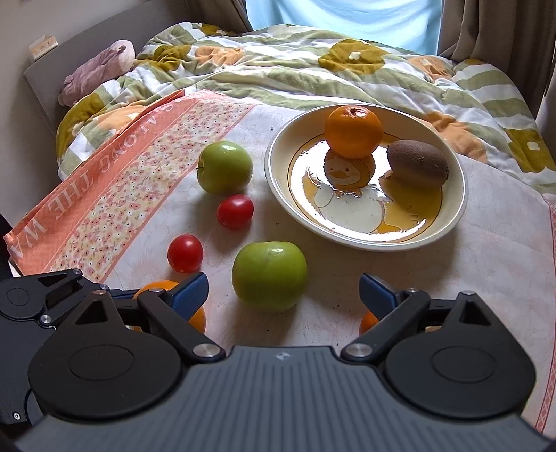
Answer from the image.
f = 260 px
Q1. Does the yellow plate @ column 458, row 208 fall at a range of less than 0.37 m from the camera? (yes/no)
A1. Yes.

Q2. Tell me whether the spot at pixel column 245, row 118 is closer to the camera than the spot at pixel column 465, row 113. (yes/no)
A2. Yes.

Q3. Say the depth of the green apple @ column 269, row 274.
A3. 0.161 m.

Q4. Using depth, how far is the green apple @ column 269, row 274 from the kiwi @ column 417, row 163?
A4. 0.165 m.

Q5. Tell me how far into the scene the kiwi @ column 417, row 163 sits, measured from the camera.
A5. 0.212 m.

Q6. Please tell me the depth of the spot at pixel column 93, row 157 as seen from the camera.
A6. 0.288 m.

Q7. Report the depth value at the spot at pixel column 212, row 326.
A7. 0.183 m.

